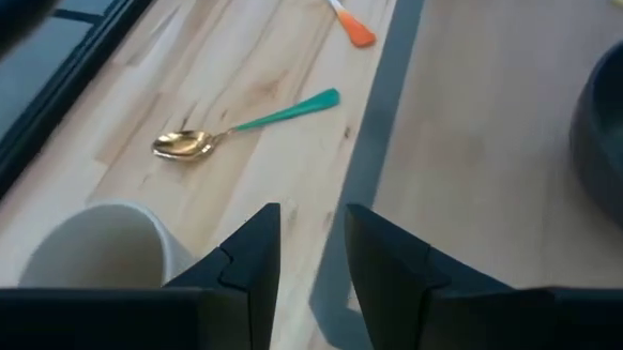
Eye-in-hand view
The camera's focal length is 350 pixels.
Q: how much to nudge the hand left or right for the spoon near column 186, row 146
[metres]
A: About 0.10 m to the left, I think.
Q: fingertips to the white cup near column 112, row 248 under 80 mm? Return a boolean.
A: False
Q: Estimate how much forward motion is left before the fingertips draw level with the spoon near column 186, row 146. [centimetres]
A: About 20 cm.
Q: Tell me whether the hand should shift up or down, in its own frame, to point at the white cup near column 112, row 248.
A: Move down.
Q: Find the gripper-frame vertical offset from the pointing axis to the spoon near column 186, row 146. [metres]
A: You'd move 0.04 m down.
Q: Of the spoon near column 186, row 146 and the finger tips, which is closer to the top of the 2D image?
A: The spoon near column 186, row 146 is closer to the top edge than the finger tips.
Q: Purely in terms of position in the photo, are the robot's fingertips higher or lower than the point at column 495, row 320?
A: The robot's fingertips are higher in the photo.
